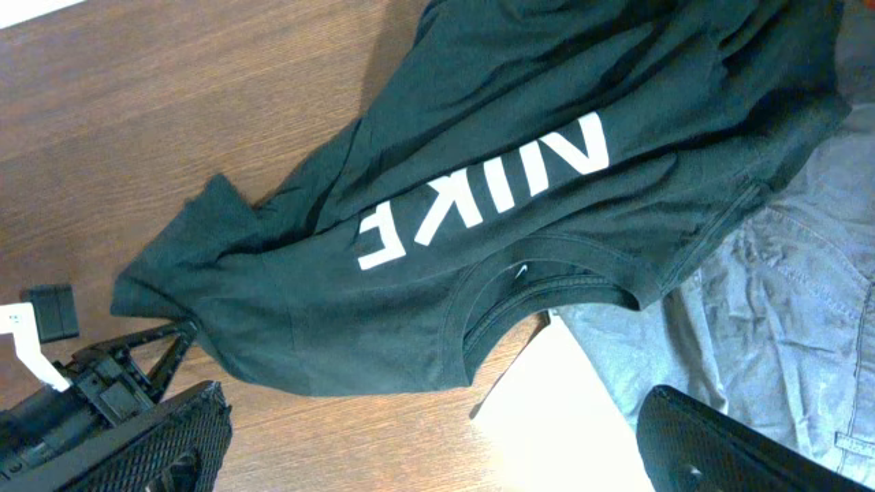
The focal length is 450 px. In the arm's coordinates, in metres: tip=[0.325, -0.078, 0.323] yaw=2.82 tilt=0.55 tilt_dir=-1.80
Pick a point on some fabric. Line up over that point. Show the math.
Fabric: at (581, 130)
Spot straight below the gripper: (454, 323)
Error right in the image ≈ 0.109 m
Error up in the image ≈ 0.164 m
Image right, in the arm's axes = (cos(yaw), sin(yaw)) = (cos(2.82), sin(2.82)) = (-0.949, 0.316)
Image up, in the arm's axes = (-sin(yaw), cos(yaw)) = (-0.316, -0.949)
Move = error right × image right + error up × image up = 0.109 × (-0.949, 0.316) + 0.164 × (-0.316, -0.949) = (-0.155, -0.121) m
New position = tip + move = (0.325, -0.078) + (-0.155, -0.121) = (0.170, -0.199) m
Length of the move = √((-0.155)² + (-0.121)²) = 0.197 m
Lined up before moving (within 0.02 m)? 0.197 ≥ 0.02, so no
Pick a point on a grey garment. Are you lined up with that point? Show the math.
Grey garment: at (755, 339)
Spot straight below the gripper: (454, 323)
Error right in the image ≈ 0.251 m
Error up in the image ≈ -0.011 m
Image right, in the arm's axes = (cos(yaw), sin(yaw)) = (cos(2.82), sin(2.82)) = (-0.949, 0.316)
Image up, in the arm's axes = (-sin(yaw), cos(yaw)) = (-0.316, -0.949)
Move = error right × image right + error up × image up = 0.251 × (-0.949, 0.316) + (-0.011) × (-0.316, -0.949) = (-0.235, 0.090) m
New position = tip + move = (0.325, -0.078) + (-0.235, 0.090) = (0.090, 0.012) m
Length of the move = √((-0.235)² + 0.090²) = 0.252 m
Lined up (within 0.02 m)? 0.252 ≥ 0.02, so no
